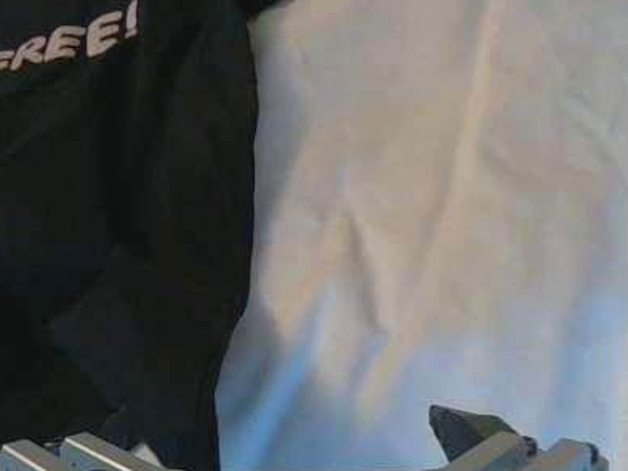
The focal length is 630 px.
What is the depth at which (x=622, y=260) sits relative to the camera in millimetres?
284

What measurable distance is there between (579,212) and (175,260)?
19.5 centimetres

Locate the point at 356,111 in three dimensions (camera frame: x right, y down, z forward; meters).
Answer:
(0.024, -0.073, 0.380)

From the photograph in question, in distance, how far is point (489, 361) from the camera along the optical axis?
268mm

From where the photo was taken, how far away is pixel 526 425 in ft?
0.820

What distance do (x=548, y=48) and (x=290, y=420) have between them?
9.99 inches

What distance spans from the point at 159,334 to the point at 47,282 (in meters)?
0.084

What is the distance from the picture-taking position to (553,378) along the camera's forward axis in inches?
10.17

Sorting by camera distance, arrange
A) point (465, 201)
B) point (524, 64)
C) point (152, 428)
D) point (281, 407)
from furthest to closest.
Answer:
point (524, 64) → point (465, 201) → point (281, 407) → point (152, 428)

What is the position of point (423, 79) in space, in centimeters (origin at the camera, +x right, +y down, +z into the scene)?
(6.4, -9.2, 38.4)

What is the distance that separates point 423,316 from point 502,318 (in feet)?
0.109

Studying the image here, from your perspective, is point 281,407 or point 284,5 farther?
point 284,5

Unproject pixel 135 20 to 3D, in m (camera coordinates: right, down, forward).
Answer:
(-0.162, -0.194, 0.563)

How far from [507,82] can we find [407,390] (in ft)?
0.623

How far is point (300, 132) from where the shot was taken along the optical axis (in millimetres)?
380

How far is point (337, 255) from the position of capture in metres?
0.318

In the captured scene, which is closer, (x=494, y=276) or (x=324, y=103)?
(x=494, y=276)

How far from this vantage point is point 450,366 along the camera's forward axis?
0.270 m

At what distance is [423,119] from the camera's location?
14.32 inches

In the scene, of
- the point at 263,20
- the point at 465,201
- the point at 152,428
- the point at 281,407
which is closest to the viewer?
the point at 152,428

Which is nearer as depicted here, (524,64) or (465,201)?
(465,201)

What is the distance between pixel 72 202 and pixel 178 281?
0.086m

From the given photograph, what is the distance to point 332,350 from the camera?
28.5 centimetres
